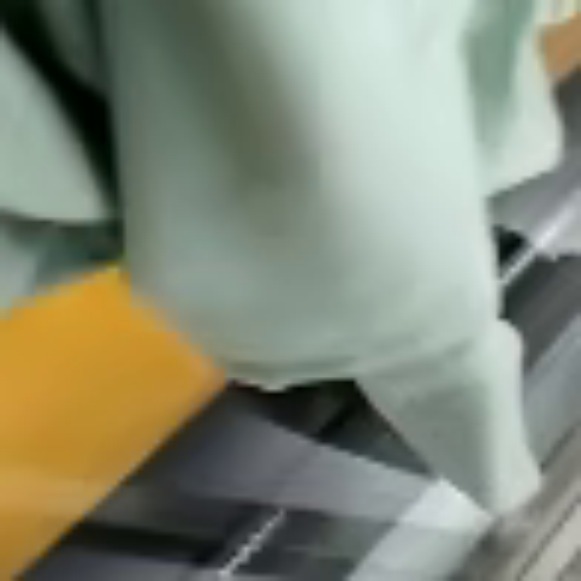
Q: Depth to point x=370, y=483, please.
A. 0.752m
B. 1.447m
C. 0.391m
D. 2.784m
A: C
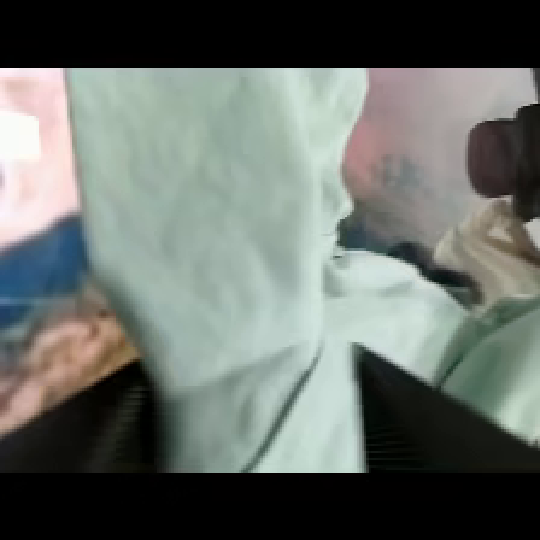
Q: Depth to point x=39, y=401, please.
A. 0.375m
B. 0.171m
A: B
